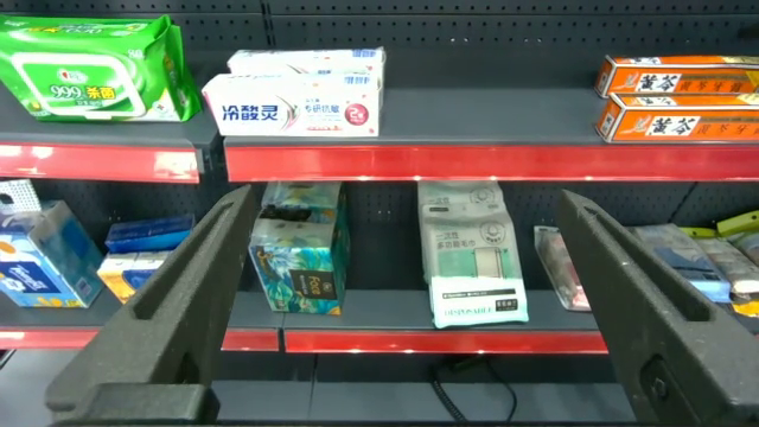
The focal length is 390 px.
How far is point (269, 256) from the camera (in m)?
0.629
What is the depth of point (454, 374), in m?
1.017
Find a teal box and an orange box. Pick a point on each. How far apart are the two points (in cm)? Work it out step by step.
Teal box: pixel (51, 256), depth ≈ 68.1 cm
Orange box: pixel (696, 118), depth ≈ 41.6 cm
Gap in the image plane ≈ 93.3 cm
Depth gap = 68.1 − 41.6 = 26.5 cm
Distance = √(gap in the image plane² + depth gap²) = √(93.3² + 26.5²) = 97.0 cm
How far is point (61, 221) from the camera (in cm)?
69.9
